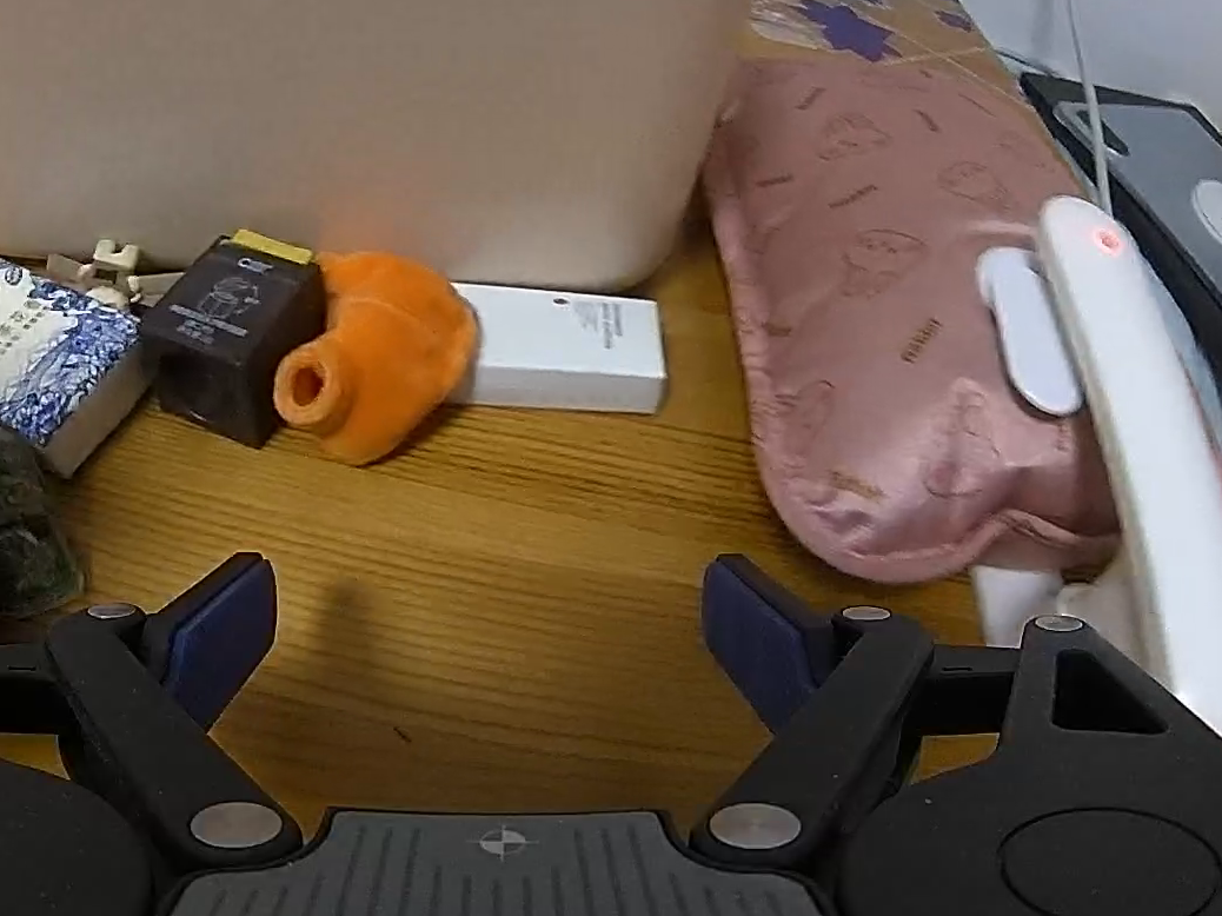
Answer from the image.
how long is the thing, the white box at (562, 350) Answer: 49 millimeters
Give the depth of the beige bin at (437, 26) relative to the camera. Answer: 182 millimeters
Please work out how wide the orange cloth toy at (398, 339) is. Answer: 35 millimeters
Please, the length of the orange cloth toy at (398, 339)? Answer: 53 millimeters
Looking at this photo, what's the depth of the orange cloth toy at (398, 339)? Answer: 206 millimeters
